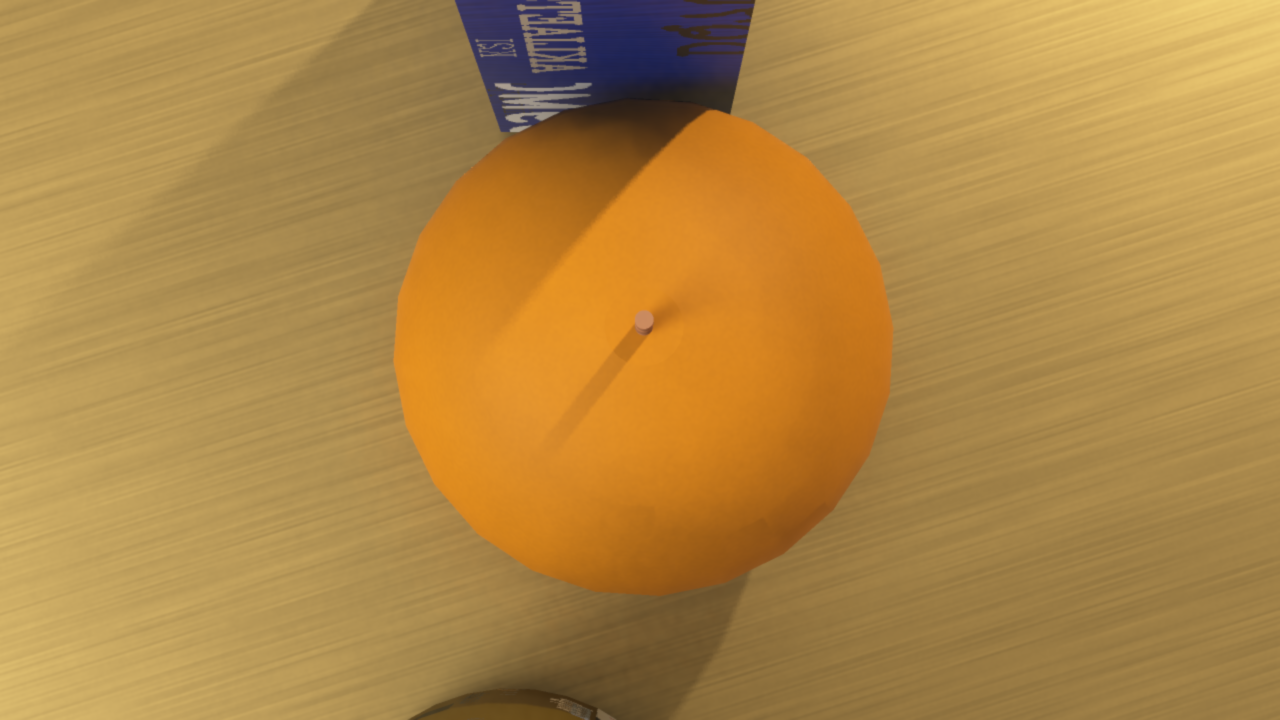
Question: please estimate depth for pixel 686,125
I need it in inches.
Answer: 12.6 inches

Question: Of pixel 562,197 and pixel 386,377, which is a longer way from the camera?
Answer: pixel 386,377

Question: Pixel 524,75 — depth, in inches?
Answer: 13.0 inches

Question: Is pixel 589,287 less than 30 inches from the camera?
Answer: yes

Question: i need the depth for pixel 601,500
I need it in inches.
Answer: 12.2 inches

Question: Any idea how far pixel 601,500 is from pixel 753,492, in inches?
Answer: 0.9 inches

